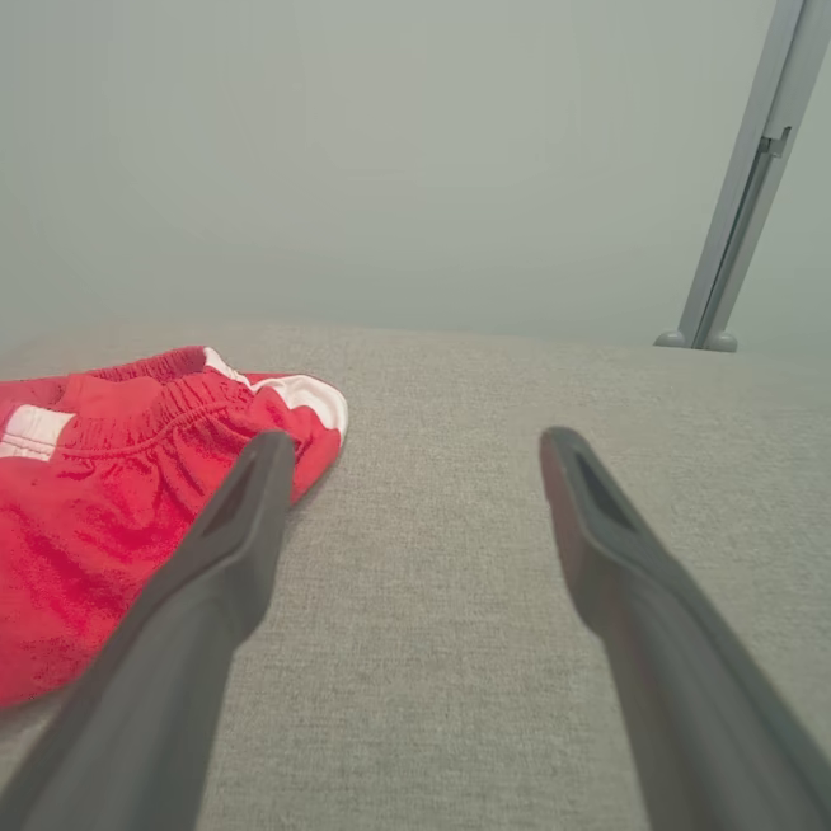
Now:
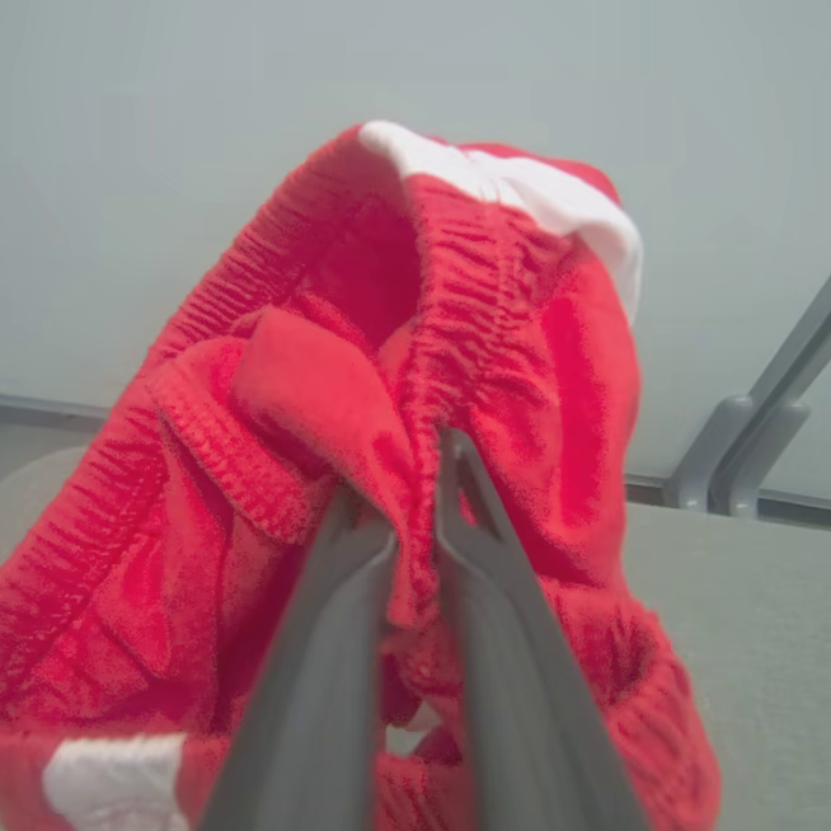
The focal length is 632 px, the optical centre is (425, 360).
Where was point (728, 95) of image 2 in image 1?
[598, 59]
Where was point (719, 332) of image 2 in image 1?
[640, 270]
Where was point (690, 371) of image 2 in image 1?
[624, 312]
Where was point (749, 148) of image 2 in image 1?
[623, 100]
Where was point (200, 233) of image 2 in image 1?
[196, 222]
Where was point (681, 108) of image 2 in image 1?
[565, 73]
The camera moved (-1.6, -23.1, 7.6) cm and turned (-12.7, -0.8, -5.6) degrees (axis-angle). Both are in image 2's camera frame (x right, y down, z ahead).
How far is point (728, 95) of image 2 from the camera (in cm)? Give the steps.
In image 1: (598, 59)
Lens distortion: small
With the camera's turn undone = (598, 59) rotated by (12.7, 0.8, 5.6) degrees = (674, -115)
Disparity in y = -115 - 95 = -210 px
Pixels from centre = -115 - 360 = -475 px
Depth = (focal length * move down - pixels from centre * move ahead) / disparity = (632 * (-23.1) - (-475) * 7.6) / (-210) = (-14599.2 - (-3610)) / (-210) = -10989.2 / (-210) = 52.3 cm
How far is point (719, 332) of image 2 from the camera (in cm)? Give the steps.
In image 1: (640, 270)
Lens distortion: small
With the camera's turn undone = (640, 270) rotated by (12.7, 0.8, 5.6) degrees = (677, 143)
Disparity in y = 143 - 332 = -189 px
Pixels from centre = 143 - 360 = -217 px
Depth = (focal length * move down - pixels from centre * move ahead) / disparity = (632 * (-23.1) - (-217) * 7.6) / (-189) = (-14599.2 - (-1649.2)) / (-189) = -12950 / (-189) = 68.5 cm
